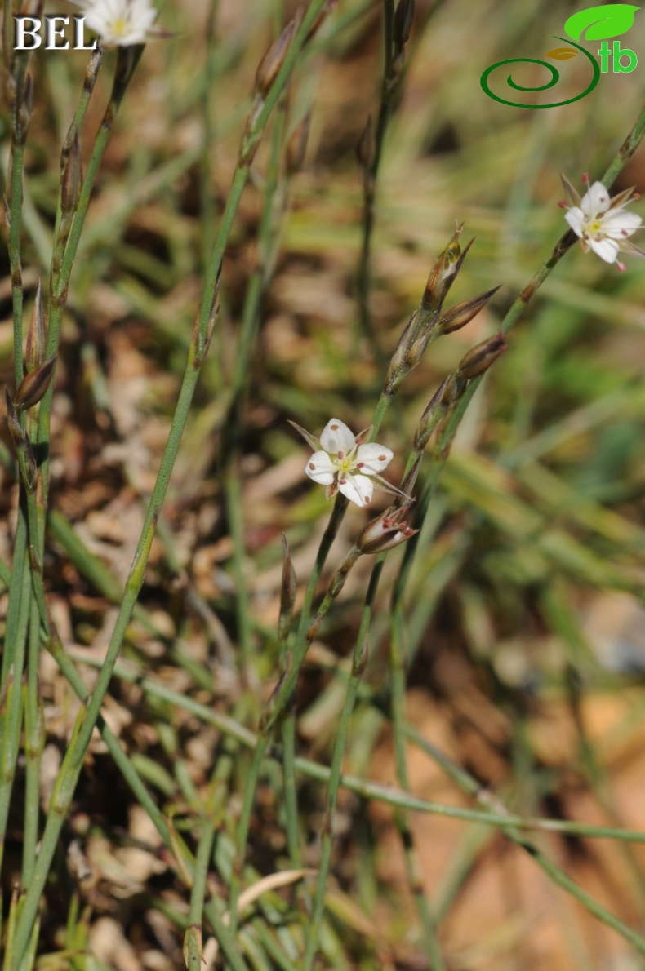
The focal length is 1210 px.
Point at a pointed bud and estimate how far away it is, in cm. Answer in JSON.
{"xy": [286, 593], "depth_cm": 10.6}
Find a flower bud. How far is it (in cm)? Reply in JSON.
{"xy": [444, 272], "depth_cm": 9.6}
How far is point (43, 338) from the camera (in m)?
0.10
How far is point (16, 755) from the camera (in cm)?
11.2
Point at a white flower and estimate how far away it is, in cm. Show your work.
Location: (347, 463)
Edges: (291, 423), (398, 494)
Apparent span = sqrt((398 - 291)^2 + (494 - 423)^2) = 128 px
Actual span: about 1.1 cm
Distance = focal length * actual span / apparent span = 1210 * 1.1 / 128 = 10.4 cm
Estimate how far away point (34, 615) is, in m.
0.11
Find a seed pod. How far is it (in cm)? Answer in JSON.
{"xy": [36, 334], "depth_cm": 10.2}
